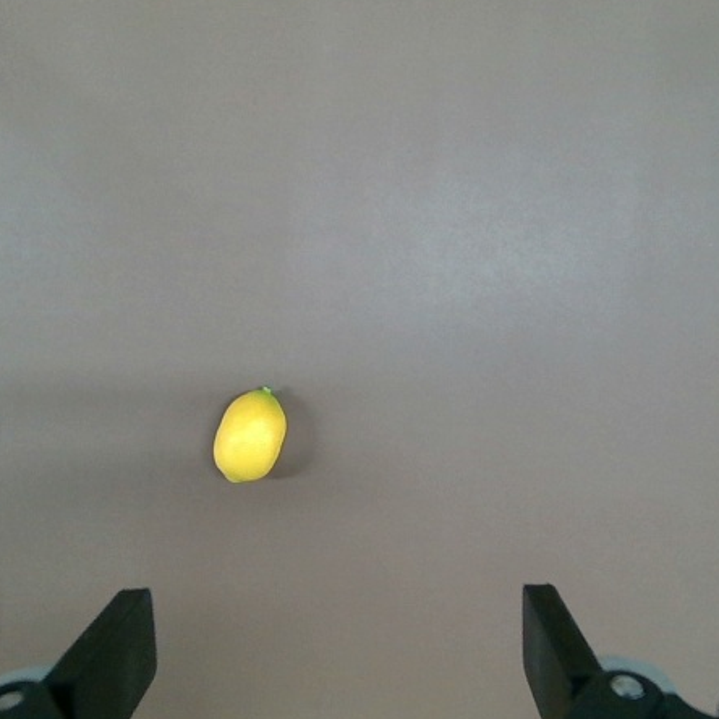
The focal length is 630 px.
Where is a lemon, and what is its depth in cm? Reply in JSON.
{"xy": [253, 428], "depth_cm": 55.8}
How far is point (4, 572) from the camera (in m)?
0.631
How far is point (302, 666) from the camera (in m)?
0.646
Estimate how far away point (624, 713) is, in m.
0.098
